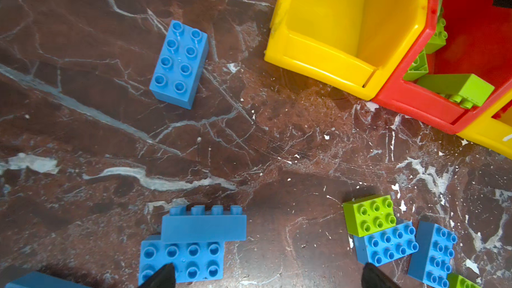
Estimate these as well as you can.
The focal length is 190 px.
After a left-right mirror of this image, would the blue brick located at 430,268 sit in the left or right half?
left
If you faced the camera, which of your ears, left or right, would be nearer to the adjoining yellow bin located at 344,42?
left
Does hugging the right side of the frame give less or more clearance from the adjoining yellow bin located at 344,42 than hugging the left side?
less
Where should a robot be, right or left of the blue brick located at 430,268, to pull it away from the side edge of the picture it's nearest?
left
